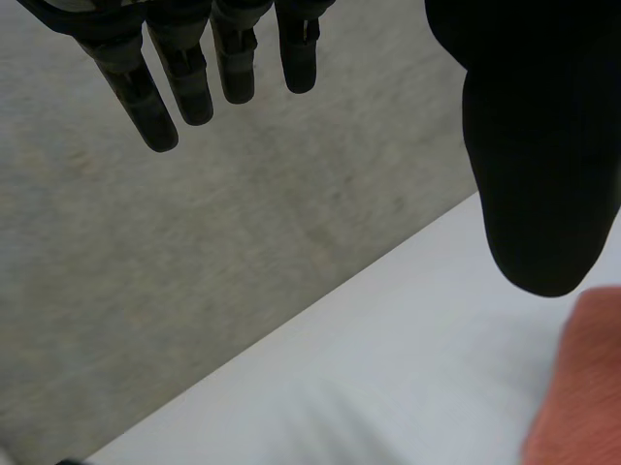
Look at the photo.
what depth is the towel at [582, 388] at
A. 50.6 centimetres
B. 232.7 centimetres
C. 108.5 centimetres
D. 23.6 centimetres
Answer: D.
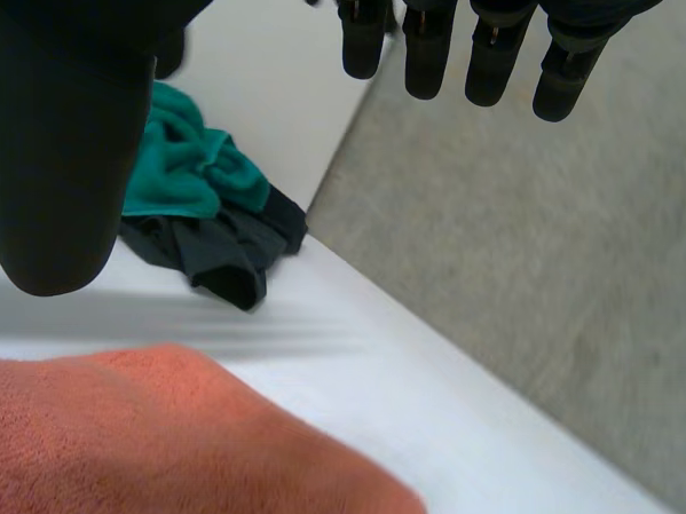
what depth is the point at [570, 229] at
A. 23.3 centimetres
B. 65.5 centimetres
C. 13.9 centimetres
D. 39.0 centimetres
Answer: B.
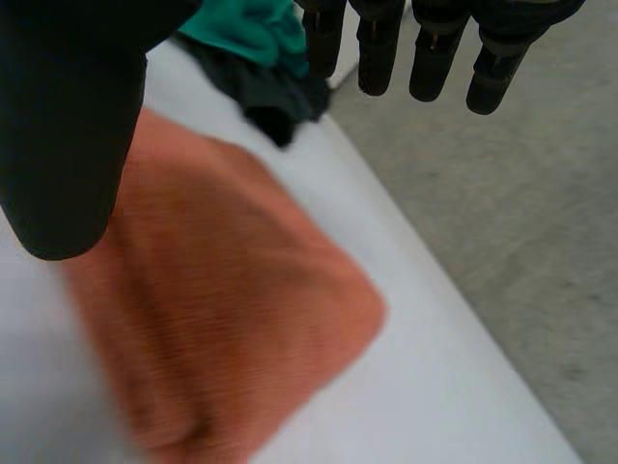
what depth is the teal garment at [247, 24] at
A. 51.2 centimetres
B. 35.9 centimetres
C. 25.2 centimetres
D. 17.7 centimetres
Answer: A.
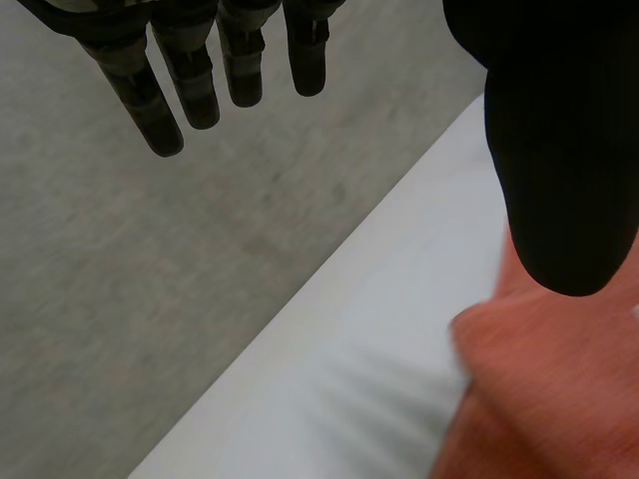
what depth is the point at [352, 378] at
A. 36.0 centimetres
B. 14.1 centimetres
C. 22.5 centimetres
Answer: A.
